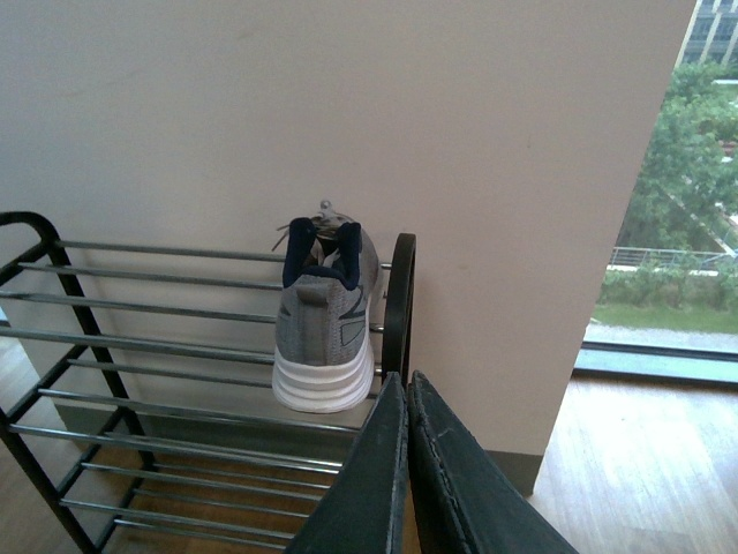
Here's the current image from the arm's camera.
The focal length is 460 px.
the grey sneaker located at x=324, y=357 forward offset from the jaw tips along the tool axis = 7.3 inches
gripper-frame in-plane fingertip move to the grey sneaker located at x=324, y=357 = left by 1.6 inches / down by 5.7 inches
